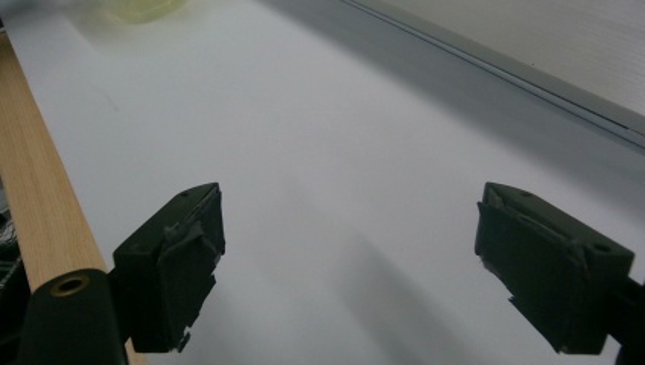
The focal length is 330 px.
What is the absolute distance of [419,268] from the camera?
0.148 m

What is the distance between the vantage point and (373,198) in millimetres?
170

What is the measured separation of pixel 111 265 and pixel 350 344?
12.3 cm

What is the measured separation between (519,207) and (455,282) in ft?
0.243

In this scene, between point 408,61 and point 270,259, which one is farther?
point 408,61

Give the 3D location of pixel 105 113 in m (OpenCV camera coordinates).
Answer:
(-0.150, -0.048, 0.228)

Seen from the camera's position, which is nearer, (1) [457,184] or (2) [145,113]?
(1) [457,184]

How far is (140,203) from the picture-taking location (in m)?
0.183

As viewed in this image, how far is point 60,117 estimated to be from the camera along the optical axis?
23.1cm

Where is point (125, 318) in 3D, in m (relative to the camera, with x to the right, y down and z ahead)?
(-0.039, 0.027, 0.066)

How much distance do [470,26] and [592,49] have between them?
69mm

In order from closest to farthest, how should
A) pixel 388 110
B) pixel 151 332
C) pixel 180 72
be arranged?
pixel 151 332 → pixel 388 110 → pixel 180 72

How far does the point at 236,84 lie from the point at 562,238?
21.2 cm

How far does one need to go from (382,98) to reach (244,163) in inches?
3.75

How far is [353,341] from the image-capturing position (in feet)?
0.441

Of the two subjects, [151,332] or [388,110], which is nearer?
[151,332]

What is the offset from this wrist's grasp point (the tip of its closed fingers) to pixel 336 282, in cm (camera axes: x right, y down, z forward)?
(-0.2, 3.8, 3.6)

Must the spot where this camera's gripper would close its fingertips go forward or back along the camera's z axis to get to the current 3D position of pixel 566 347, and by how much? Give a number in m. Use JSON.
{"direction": "back", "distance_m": 0.044}

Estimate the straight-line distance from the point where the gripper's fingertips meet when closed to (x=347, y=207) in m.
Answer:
0.057

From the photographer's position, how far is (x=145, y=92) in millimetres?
237

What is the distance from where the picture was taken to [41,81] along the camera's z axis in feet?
0.840

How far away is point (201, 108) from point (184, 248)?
0.169 metres

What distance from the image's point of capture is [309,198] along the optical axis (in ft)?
0.571

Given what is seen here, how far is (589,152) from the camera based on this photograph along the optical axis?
17.2 centimetres

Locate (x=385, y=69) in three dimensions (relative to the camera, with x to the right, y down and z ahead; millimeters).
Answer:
(43, -77, 224)

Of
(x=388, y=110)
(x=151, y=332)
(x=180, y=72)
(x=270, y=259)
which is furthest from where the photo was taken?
(x=180, y=72)

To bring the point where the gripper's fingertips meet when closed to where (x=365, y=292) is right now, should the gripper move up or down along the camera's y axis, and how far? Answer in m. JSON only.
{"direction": "down", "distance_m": 0.042}
